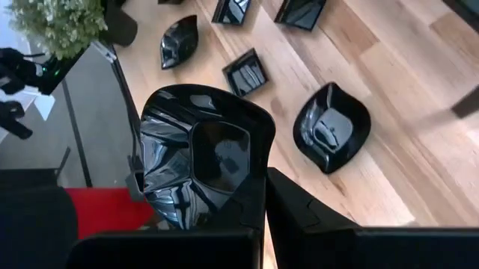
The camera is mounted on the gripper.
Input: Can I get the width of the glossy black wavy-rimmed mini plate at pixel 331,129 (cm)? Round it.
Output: It's about 8 centimeters across.
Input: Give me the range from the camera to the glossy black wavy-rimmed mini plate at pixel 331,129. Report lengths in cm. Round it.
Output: 29 centimeters or so.
